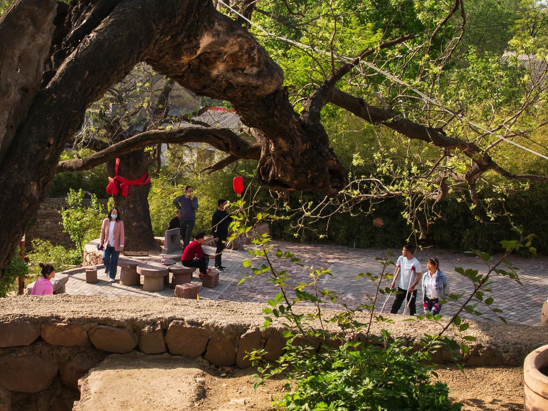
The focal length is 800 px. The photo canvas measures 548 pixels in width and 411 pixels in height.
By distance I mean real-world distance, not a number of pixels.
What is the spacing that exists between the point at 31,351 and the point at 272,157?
7.91 feet

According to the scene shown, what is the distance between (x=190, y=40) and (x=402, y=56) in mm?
3295

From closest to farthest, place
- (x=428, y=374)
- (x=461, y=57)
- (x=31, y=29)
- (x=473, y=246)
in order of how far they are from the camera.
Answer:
(x=31, y=29) → (x=428, y=374) → (x=473, y=246) → (x=461, y=57)

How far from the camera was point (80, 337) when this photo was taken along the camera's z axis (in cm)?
597

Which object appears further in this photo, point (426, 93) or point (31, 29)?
point (426, 93)

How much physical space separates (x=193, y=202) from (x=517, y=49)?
764cm

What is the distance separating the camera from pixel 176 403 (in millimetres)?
5135

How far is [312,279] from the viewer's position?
5101mm

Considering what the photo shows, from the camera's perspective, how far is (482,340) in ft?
20.3

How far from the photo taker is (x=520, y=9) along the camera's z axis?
4276 centimetres

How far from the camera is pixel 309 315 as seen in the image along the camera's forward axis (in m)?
5.68

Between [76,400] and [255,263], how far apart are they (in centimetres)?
181

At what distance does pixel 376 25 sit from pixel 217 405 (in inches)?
798

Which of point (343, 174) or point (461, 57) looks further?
point (461, 57)

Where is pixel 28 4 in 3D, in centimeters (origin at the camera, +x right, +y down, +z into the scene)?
(-130, -107, 410)

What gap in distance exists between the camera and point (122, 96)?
13.2 meters

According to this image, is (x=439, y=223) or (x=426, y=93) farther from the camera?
(x=439, y=223)

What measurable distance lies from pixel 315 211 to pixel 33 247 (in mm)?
10302

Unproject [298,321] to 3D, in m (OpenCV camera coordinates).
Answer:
(0.14, 0.73, 5.14)

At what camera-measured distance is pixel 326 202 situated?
733cm

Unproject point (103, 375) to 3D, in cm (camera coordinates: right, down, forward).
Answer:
(-121, 121, 557)

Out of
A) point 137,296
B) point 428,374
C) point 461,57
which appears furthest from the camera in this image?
point 461,57

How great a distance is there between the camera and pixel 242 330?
594 cm
